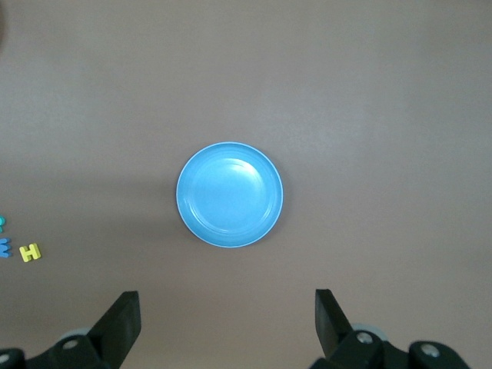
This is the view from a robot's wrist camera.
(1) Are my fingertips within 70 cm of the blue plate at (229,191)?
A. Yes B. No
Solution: A
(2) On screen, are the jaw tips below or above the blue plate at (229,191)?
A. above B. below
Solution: B
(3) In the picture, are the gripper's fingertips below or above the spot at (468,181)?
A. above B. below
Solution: B
